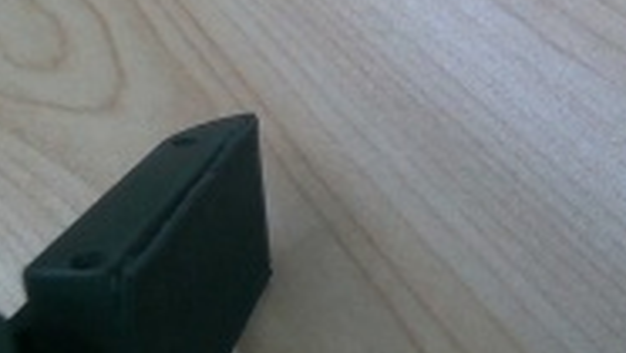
Prompt: Distance of the surface at 180,331 from the lens? [centimeters] Round it.
Response: 7 cm.

Prompt: quick check: the surface at 614,129 or the surface at 85,11 closer to cam?
Response: The surface at 614,129.

Prompt: How far off is the surface at 398,200 from whoever took this picture? [centimeters] Round it.
Response: 11 cm.

